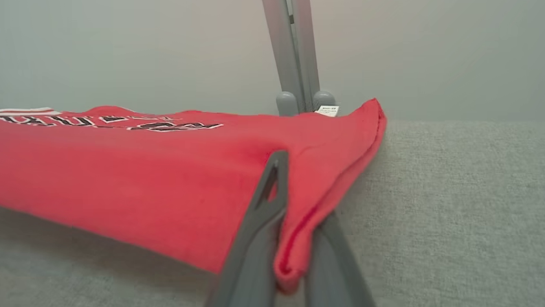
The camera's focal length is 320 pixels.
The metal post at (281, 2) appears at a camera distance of 505 mm.
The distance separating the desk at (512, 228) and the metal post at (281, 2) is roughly 452 mm.
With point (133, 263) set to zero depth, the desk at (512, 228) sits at -27 mm.
